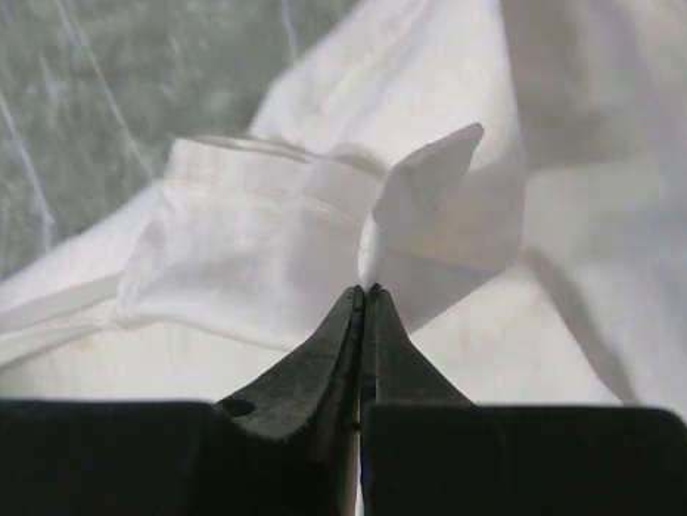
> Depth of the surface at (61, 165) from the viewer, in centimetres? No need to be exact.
38
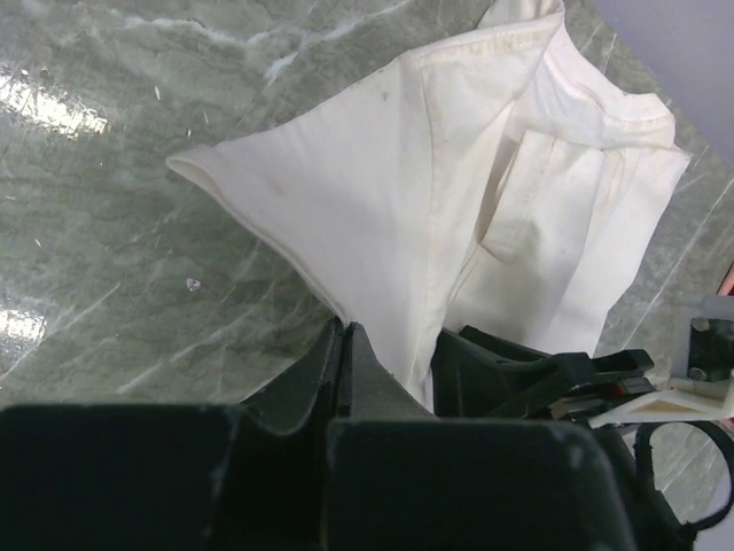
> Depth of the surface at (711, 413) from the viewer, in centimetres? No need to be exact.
17
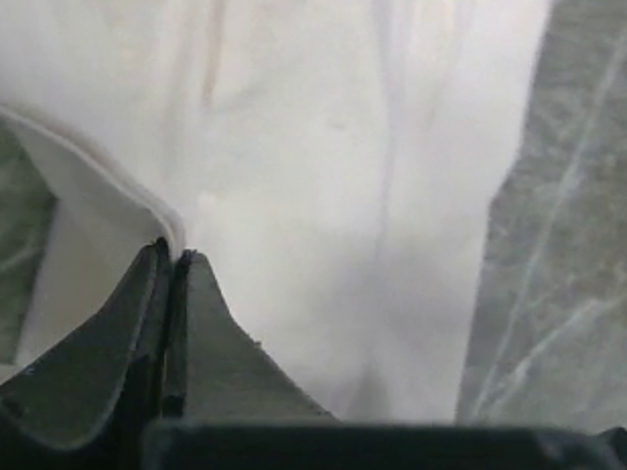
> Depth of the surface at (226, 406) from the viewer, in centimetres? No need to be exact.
8
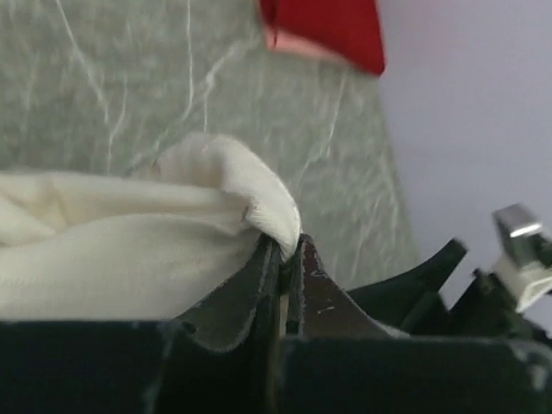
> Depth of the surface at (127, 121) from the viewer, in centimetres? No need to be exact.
48
